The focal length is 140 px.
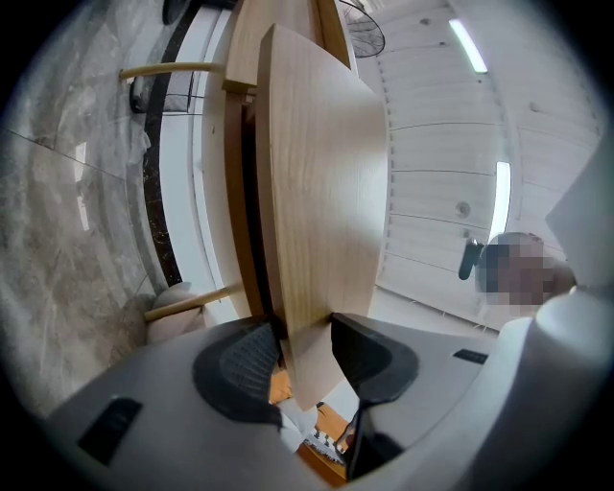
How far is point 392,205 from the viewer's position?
2.220 metres

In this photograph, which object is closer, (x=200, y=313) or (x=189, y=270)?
(x=200, y=313)

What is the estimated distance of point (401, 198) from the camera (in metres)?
2.071

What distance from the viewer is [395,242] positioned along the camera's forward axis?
92.09 inches

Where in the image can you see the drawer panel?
[321, 192]

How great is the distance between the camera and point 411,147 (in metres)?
1.694

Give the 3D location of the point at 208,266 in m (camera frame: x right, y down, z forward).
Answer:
(-0.622, 0.128, 0.820)

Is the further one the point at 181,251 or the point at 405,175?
the point at 405,175

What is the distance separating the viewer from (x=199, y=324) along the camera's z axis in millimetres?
346

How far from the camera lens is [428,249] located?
192.2cm

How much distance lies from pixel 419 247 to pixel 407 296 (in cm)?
88.1

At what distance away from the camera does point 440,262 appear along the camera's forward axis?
179.6 centimetres

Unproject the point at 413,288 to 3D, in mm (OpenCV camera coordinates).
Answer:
(1926, 755, 2193)

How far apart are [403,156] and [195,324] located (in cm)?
292.0

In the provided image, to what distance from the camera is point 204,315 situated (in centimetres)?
38.7

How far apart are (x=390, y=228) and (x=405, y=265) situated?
0.706 metres

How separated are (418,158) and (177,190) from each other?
111.42 inches

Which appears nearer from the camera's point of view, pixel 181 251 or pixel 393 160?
pixel 181 251
